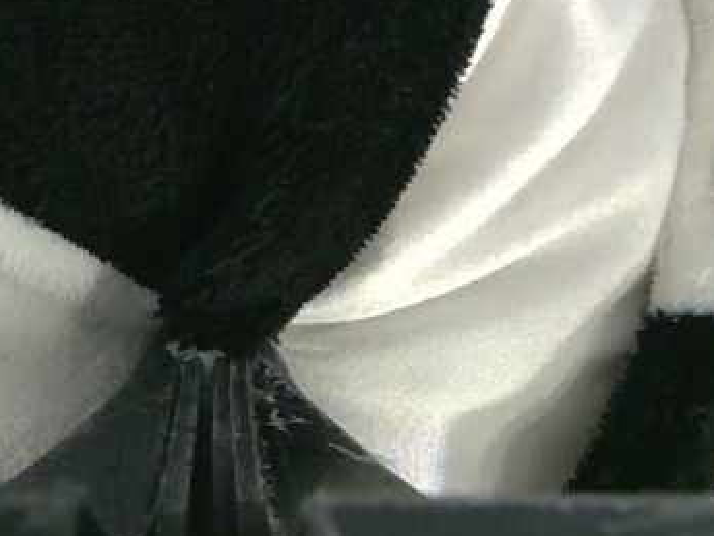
Prompt: how far the smooth cream pillow seen at (514, 218) from the surface at (348, 274)
1. 1.0 centimetres
2. 1.6 centimetres
3. 2.6 centimetres
4. 4.3 centimetres
Response: 3

Prompt: How far is the surface at (214, 365) from the surface at (174, 228)?
Response: 1.9 centimetres

Prompt: what depth is the smooth cream pillow seen at (514, 218) at
1. 12.9 centimetres
2. 27.6 centimetres
Response: 1

Prompt: From where this photo was taken, how far away is the surface at (630, 56)?
1. 7.1 centimetres
2. 13.1 centimetres
Response: 2

Prompt: What's the z-distance of the surface at (557, 423) from the camera?
1. 28.9 centimetres
2. 14.5 centimetres
Response: 2

Prompt: Find the distance between the surface at (348, 274) and the camera.
1. 25.9 centimetres
2. 17.6 centimetres
3. 38.1 centimetres
4. 12.0 centimetres
Response: 4

Prompt: Tell me how far into the scene the surface at (174, 228) sits, measured from the camera.
1. 28.0 centimetres
2. 10.8 centimetres
3. 17.4 centimetres
4. 45.2 centimetres
Response: 2

Prompt: Give me the depth of the surface at (534, 392).
1. 14.0 centimetres
2. 8.7 centimetres
3. 36.4 centimetres
4. 22.6 centimetres
Response: 1

